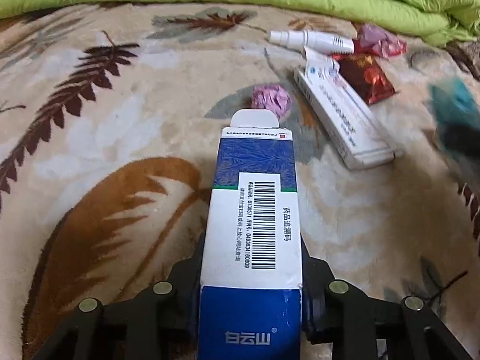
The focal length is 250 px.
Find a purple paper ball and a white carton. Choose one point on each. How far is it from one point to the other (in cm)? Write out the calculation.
Purple paper ball: pixel (271, 99), depth ≈ 17.5 cm
White carton: pixel (343, 118), depth ≈ 18.7 cm
Gap across the image ≈ 5.9 cm
Depth gap = 18.7 - 17.5 = 1.2 cm
Straight-line distance = √(gap across the image² + depth gap²) = √(5.9² + 1.2²) = 6.0 cm
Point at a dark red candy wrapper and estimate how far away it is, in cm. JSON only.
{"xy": [366, 78], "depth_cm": 22.1}
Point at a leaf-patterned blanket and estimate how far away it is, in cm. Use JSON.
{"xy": [67, 105], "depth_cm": 16.3}
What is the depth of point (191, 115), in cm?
17.9
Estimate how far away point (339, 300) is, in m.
0.070
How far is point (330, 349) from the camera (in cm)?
9.7
